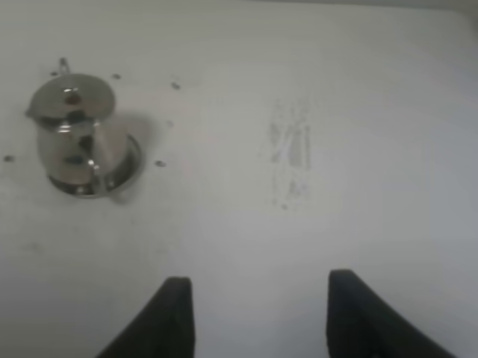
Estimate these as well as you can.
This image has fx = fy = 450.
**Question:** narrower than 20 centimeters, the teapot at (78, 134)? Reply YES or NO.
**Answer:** YES.

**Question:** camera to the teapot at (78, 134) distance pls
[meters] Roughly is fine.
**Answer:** Roughly 0.39 meters.

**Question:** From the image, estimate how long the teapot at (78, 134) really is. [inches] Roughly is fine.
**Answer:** Roughly 5 inches.

